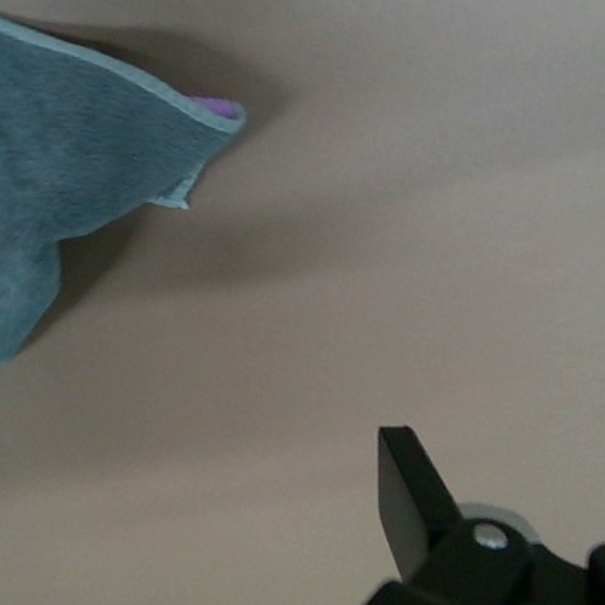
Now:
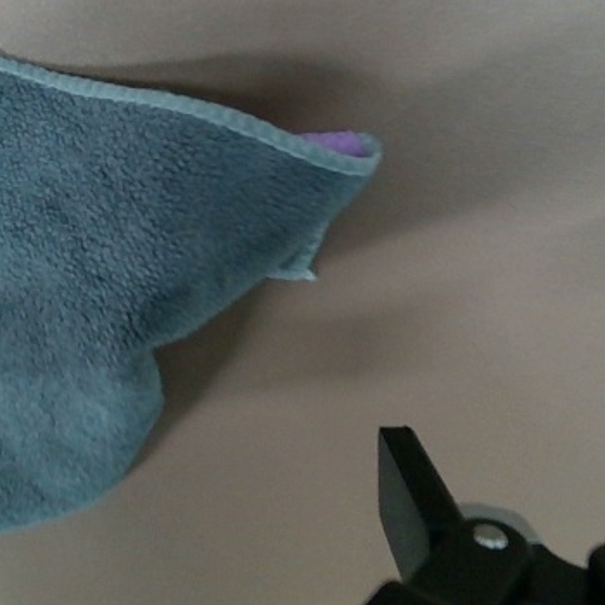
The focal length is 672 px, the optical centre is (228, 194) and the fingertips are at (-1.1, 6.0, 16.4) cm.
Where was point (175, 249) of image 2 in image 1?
[86, 168]
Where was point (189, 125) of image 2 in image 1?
[107, 77]
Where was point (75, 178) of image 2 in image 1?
[14, 105]
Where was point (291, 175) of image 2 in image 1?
[178, 125]
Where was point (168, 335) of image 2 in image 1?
[72, 232]
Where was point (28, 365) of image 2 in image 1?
out of view
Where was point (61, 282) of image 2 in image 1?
out of view
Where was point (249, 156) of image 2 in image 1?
[150, 107]
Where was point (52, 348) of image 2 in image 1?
out of view
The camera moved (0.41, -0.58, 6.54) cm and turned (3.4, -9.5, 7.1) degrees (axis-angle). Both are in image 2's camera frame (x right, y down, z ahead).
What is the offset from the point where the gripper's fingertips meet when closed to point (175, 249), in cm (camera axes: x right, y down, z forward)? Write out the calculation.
Match in image 1: (86, 168)
Lens distortion: small
Without the rotation = (86, 168) rotated by (-3.4, 9.5, -7.1) degrees = (200, 219)
Shift in y = 219 − 249 = -30 px
Pixels from centre = 219 − 194 = 25 px
Depth = (focal length × move down − pixels from centre × move ahead) ÷ shift = (672 × (-0.58) − 25 × 6.54) ÷ (-30) = (-389.76 − 163.5) ÷ (-30) = -553.26 ÷ (-30) = 18.4 cm
Right of the camera = (x − centre x) × depth ÷ focal length = (175 − 228) × 18.4 ÷ 672 = -1.5 cm
Down from the camera = (y − centre y) × depth ÷ focal length = (249 − 194) × 18.4 ÷ 672 = 1.5 cm
Offset = (right, down, depth) − fingertips = (-1.5, 1.5, 18.4) − (-1.1, 6.0, 16.4) = (-0.4, -4.5, 2.0) cm
If I closed now, would that point be between the fingertips? no
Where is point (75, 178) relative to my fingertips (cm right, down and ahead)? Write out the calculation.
Match in image 1: (14, 105)
Lens distortion: small
Without the rotation = (14, 105) rotated by (-3.4, 9.5, -7.1) degrees = (126, 167)
Shift in x = 126 − 75 = 51 px
Pixels from centre = 126 − 228 = -102 px
Depth = (focal length × move right − pixels from centre × move ahead) ÷ shift = (672 × 0.41 − (-102) × 6.54) ÷ 51 = (275.52 − (-667.08)) ÷ 51 = 942.6 ÷ 51 = 18.5 cm
Right of the camera = (x − centre x) × depth ÷ focal length = (75 − 228) × 18.5 ÷ 672 = -4.2 cm
Down from the camera = (y − centre y) × depth ÷ focal length = (178 − 194) × 18.5 ÷ 672 = -0.4 cm
Offset = (right, down, depth) − fingertips = (-4.2, -0.4, 18.5) − (-1.1, 6.0, 16.4) = (-3.1, -6.4, 2.1) cm
If I closed now, would that point be between the fingertips? no
